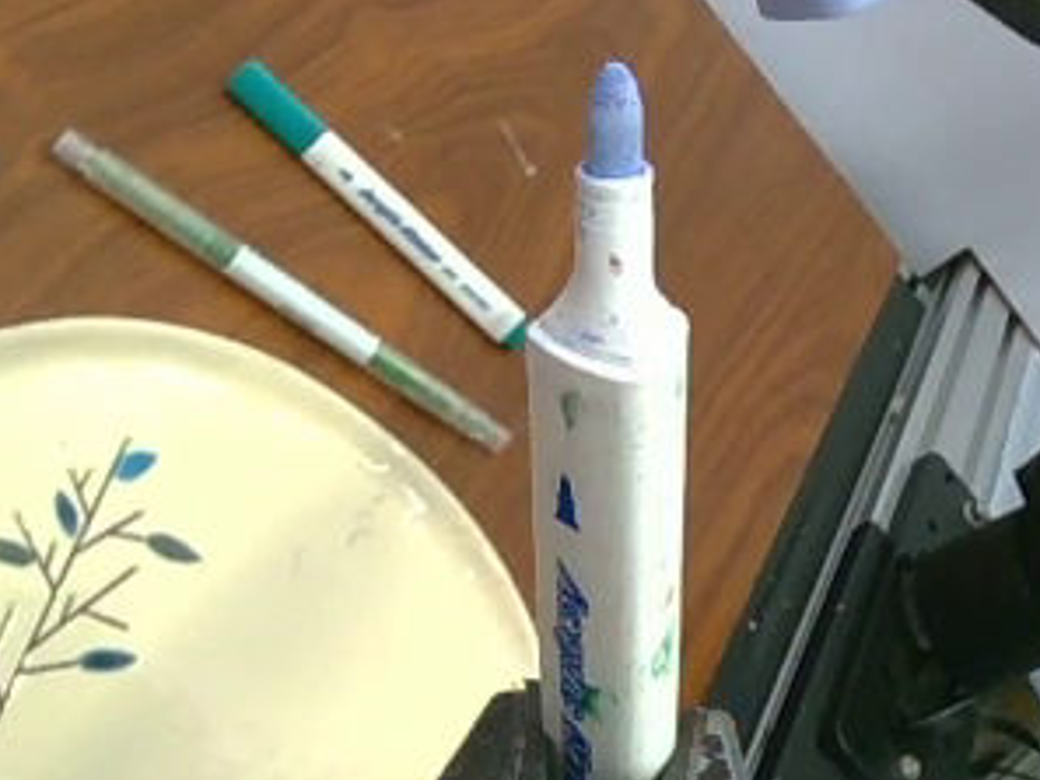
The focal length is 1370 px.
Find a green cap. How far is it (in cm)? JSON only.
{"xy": [257, 92], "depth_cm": 41.6}
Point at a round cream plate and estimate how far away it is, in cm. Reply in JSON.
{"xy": [92, 638], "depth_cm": 30.5}
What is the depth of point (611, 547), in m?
0.111
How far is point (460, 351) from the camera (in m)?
0.448
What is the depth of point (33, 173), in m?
0.354
